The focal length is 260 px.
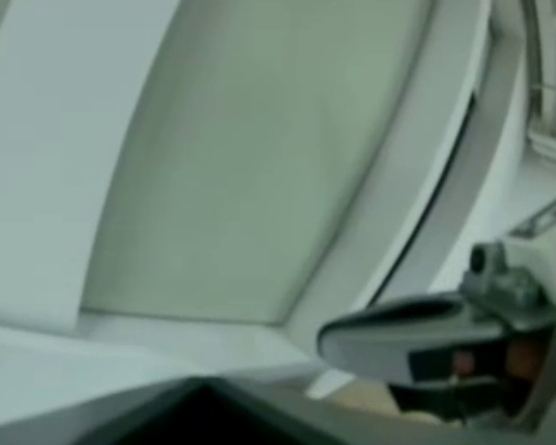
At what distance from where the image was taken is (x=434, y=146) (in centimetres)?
83.2

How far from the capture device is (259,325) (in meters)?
0.943

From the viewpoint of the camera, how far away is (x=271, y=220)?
0.772 metres

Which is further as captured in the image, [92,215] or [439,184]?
[439,184]

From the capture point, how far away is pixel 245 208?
700mm

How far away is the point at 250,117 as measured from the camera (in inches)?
23.98

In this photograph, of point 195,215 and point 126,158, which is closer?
point 126,158

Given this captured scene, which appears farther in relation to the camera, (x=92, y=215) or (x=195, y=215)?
(x=195, y=215)

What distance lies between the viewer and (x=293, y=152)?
725 mm

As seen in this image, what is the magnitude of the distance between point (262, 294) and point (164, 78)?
0.717 metres

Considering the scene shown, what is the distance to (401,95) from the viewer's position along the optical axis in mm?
925

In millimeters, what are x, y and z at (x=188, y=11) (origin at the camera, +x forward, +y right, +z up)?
(434, -151, 437)

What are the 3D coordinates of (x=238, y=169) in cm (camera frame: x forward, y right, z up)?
(64.2, -9.5, 13.4)

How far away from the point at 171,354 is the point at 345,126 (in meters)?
0.828

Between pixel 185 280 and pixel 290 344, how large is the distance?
0.507 meters

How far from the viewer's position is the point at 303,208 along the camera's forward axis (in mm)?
836

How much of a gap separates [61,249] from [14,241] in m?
0.074

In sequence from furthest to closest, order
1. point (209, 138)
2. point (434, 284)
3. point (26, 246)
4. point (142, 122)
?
point (434, 284)
point (209, 138)
point (142, 122)
point (26, 246)

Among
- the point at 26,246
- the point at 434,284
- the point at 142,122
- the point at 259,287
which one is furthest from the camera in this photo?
the point at 434,284

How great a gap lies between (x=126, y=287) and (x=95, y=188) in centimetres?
35.8

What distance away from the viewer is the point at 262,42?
0.554m

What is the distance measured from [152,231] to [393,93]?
91.8 centimetres

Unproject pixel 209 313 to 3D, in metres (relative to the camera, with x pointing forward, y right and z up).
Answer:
(0.774, -0.211, -0.292)
